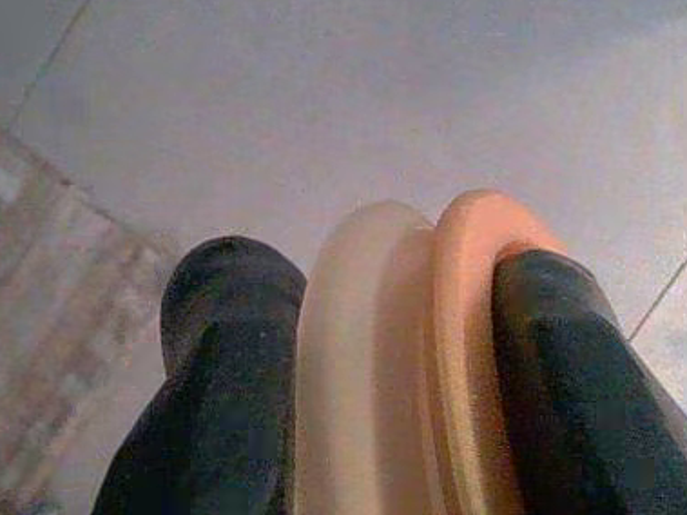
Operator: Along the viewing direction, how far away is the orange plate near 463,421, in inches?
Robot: 2.7 in
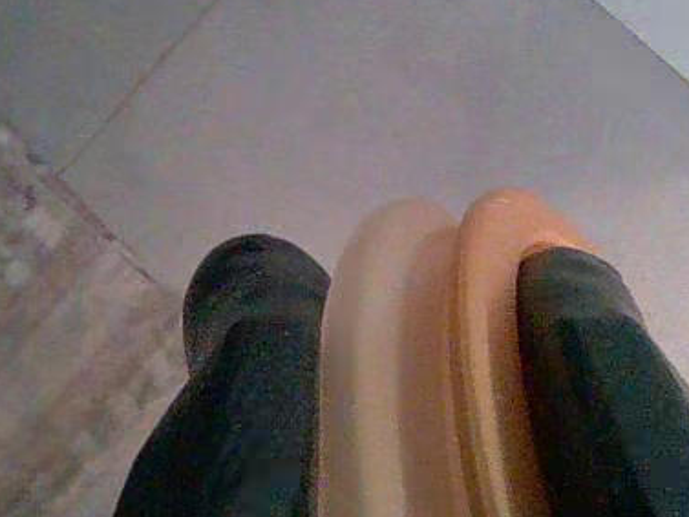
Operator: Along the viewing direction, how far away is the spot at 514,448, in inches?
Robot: 2.7 in
